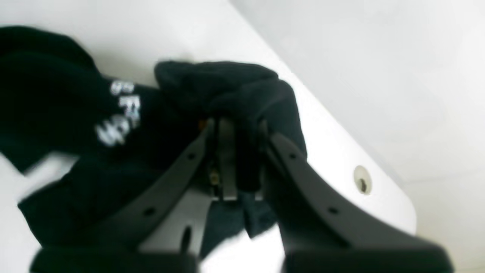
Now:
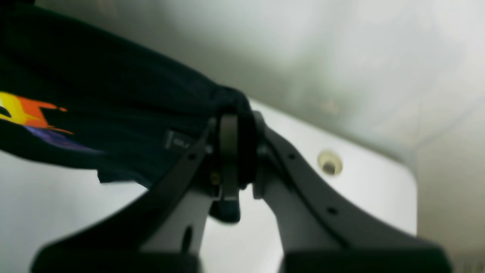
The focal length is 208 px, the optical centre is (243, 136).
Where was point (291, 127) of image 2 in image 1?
[335, 129]
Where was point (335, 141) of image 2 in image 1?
[366, 157]
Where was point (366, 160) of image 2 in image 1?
[384, 184]
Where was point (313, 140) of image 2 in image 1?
[350, 149]
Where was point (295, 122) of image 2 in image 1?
[338, 125]
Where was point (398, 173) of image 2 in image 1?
[402, 202]
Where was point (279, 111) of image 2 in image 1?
[326, 107]
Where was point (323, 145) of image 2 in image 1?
[357, 158]
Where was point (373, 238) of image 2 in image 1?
on the gripper
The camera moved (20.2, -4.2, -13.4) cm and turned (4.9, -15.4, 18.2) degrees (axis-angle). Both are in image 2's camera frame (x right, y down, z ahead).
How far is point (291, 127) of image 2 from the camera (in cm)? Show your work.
Same point in image 1: (335, 129)
Lens distortion: small
Without the rotation = (335, 129) rotated by (-4.9, 15.4, -18.2) degrees = (406, 104)
Parallax in x = 406 − 291 = 115 px
Pixels from centre = 406 − 243 = 163 px
Depth = (focal length × move right − pixels from centre × move ahead) ÷ parallax = (208 × 20.2 − 163 × (-13.4)) ÷ 115 = (4201.6 − (-2184.2)) ÷ 115 = 6385.8 ÷ 115 = 55.5 cm
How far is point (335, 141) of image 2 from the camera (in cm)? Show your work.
Same point in image 1: (366, 157)
Lens distortion: small
Without the rotation = (366, 157) rotated by (-4.9, 15.4, -18.2) degrees = (462, 122)
Parallax in x = 462 − 335 = 127 px
Pixels from centre = 462 − 243 = 219 px
Depth = (focal length × move right − pixels from centre × move ahead) ÷ parallax = (208 × 20.2 − 219 × (-13.4)) ÷ 127 = (4201.6 − (-2934.6)) ÷ 127 = 7136.2 ÷ 127 = 56.2 cm
